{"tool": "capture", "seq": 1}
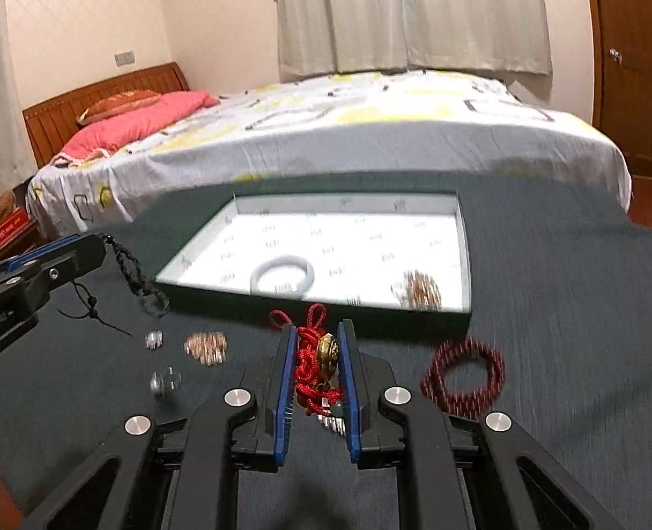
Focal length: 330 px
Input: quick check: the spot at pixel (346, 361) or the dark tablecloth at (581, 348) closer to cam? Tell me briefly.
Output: The spot at pixel (346, 361), by the look of it.
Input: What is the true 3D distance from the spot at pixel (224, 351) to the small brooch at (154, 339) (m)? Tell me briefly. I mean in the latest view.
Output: Straight line: 0.08 metres.
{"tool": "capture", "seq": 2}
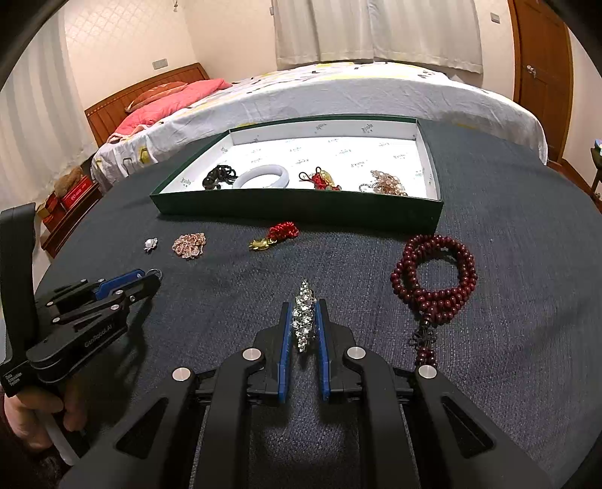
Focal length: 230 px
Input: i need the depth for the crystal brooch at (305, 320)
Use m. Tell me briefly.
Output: Around 0.12 metres.
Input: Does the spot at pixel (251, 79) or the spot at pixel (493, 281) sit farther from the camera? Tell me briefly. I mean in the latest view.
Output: I think the spot at pixel (251, 79).
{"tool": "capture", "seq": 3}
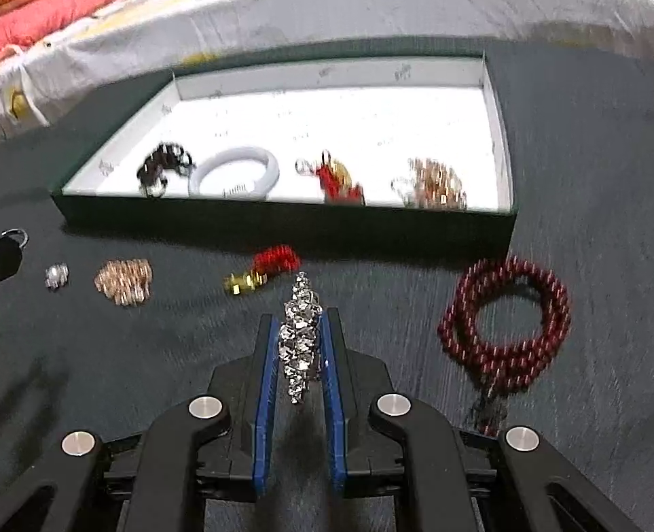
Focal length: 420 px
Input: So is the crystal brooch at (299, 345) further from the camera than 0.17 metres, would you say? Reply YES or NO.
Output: NO.
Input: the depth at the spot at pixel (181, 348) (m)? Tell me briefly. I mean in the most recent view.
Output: The spot at pixel (181, 348) sits about 0.20 metres away.
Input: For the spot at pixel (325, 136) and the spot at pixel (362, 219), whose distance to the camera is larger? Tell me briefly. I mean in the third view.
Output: The more distant is the spot at pixel (325, 136).
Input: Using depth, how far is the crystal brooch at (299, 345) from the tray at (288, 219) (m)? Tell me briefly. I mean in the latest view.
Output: approx 0.11 metres
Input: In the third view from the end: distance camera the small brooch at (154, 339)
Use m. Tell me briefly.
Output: Roughly 0.29 metres.
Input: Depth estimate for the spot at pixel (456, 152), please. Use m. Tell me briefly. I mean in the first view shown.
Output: It's 0.56 metres away.
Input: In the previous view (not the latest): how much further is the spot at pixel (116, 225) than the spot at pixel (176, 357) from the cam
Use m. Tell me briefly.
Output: Approximately 0.16 metres.
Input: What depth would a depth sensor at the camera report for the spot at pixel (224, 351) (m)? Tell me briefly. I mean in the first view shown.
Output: It's roughly 0.28 metres from the lens.
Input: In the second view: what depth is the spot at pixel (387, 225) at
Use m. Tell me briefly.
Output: Close to 0.17 metres.
